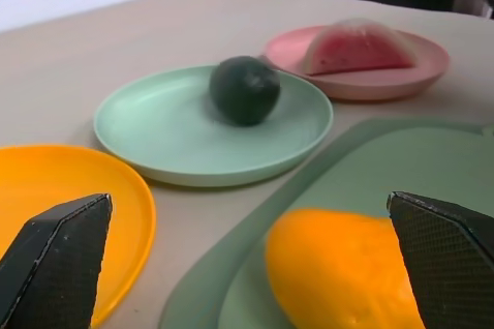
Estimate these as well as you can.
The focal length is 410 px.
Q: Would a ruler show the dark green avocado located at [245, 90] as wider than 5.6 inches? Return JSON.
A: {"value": false}
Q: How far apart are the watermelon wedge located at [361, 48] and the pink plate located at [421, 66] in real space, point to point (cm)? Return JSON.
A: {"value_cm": 7.0}
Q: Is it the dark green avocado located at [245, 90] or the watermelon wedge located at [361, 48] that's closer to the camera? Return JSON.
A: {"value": "dark green avocado"}
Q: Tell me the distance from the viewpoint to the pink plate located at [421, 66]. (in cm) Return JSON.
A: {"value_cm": 40.2}
